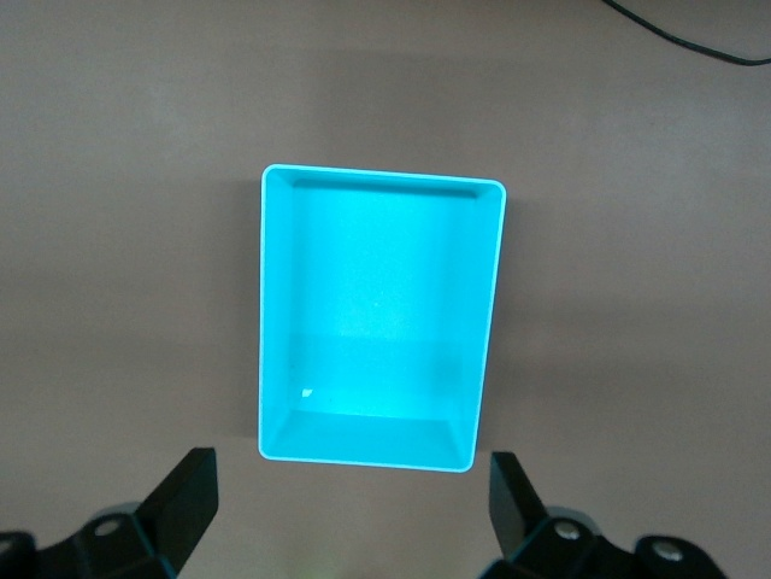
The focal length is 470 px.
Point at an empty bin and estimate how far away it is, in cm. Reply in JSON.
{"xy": [383, 176], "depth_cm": 47.7}
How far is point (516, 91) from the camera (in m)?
0.532
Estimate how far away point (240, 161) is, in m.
0.551
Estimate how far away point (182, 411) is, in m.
0.618
